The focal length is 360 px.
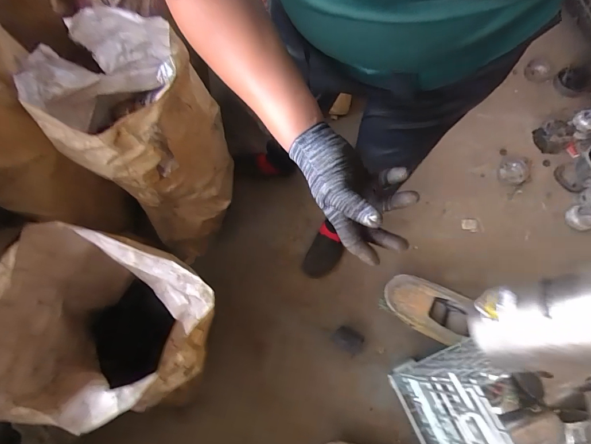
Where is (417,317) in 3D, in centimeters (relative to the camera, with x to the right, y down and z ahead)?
(37.1, 29.3, 108.3)

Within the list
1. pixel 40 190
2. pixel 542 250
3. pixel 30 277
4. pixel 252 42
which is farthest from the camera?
pixel 542 250

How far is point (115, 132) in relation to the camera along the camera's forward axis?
0.702m

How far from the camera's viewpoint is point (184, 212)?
1078 millimetres

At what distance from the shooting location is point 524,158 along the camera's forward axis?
1416 mm

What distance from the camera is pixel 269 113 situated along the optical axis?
45.1cm

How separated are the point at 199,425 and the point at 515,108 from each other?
166.1 centimetres

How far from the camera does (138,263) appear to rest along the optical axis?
0.649m

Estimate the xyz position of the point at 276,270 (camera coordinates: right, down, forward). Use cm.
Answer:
(-6.3, 16.4, 121.0)

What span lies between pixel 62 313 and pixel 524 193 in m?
1.535

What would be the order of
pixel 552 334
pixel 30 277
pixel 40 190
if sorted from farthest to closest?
pixel 40 190 → pixel 30 277 → pixel 552 334

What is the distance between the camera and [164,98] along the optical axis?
2.396ft

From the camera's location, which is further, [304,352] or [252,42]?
[304,352]

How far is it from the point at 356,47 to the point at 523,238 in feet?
3.828

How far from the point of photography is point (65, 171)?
969 millimetres

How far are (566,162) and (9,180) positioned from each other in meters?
1.816

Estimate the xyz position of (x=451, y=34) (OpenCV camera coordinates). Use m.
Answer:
(0.153, -0.183, 0.359)

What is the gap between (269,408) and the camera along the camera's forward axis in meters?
1.062

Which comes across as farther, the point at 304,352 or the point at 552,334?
the point at 304,352

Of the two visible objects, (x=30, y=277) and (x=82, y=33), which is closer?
(x=30, y=277)

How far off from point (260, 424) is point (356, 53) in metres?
1.014

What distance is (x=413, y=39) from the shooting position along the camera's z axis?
382 millimetres

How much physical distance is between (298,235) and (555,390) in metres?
0.828
